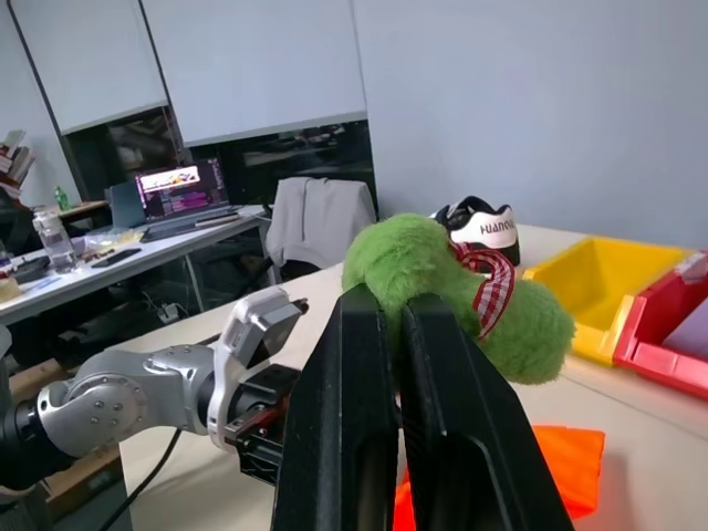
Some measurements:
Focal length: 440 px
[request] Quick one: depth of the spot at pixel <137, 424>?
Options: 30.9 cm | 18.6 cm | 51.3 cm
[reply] 30.9 cm
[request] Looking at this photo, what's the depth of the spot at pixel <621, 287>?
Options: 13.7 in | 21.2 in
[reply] 21.2 in
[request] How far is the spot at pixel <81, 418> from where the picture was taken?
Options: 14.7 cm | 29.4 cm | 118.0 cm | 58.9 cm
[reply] 29.4 cm
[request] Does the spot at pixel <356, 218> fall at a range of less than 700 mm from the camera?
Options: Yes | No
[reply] No
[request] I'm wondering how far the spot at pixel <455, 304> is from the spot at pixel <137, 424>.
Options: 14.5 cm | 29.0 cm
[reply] 29.0 cm
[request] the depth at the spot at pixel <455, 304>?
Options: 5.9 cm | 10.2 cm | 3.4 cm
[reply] 10.2 cm
